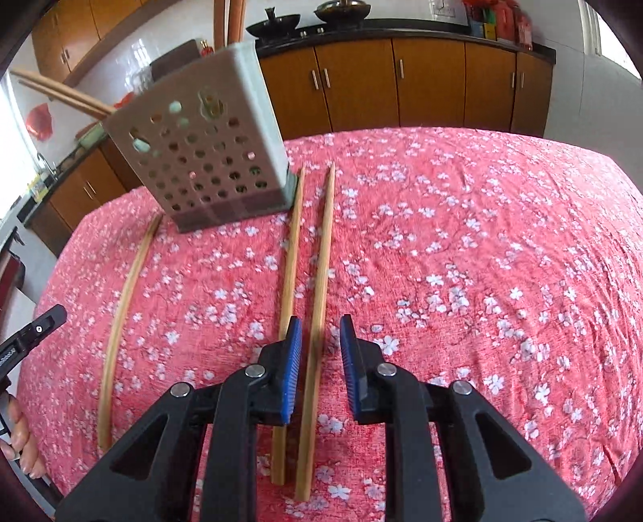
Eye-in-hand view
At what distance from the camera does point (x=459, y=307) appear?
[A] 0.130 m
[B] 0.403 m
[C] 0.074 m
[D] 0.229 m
[A] 0.130 m
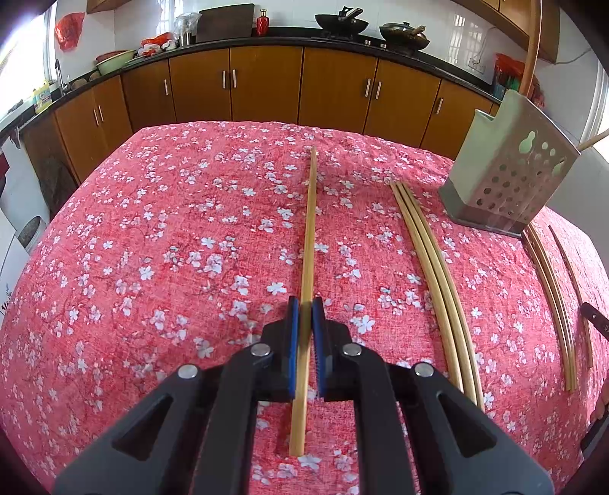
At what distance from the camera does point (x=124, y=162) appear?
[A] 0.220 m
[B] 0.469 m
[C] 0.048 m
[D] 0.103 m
[A] 0.220 m
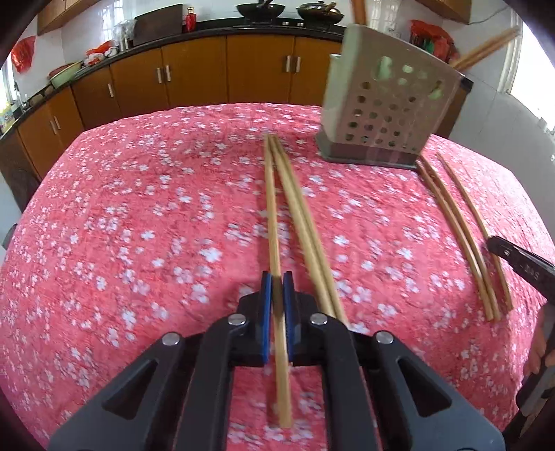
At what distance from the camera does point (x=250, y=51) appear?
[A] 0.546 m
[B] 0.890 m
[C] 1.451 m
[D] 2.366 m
[B] 0.890 m
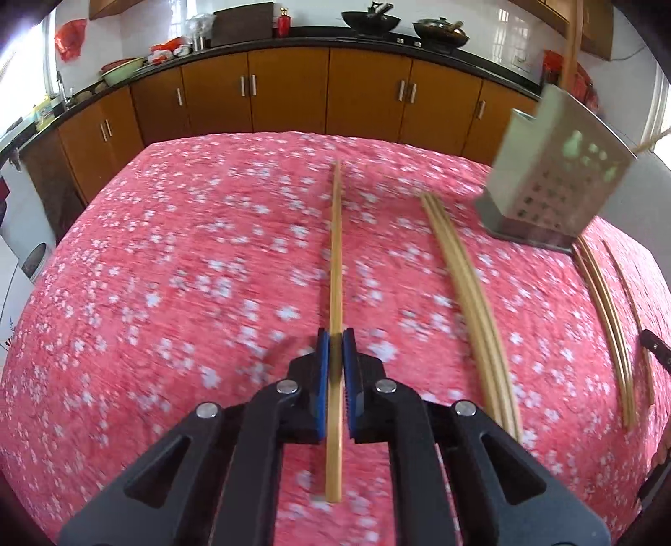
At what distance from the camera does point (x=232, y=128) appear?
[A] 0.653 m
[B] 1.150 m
[B] 1.150 m
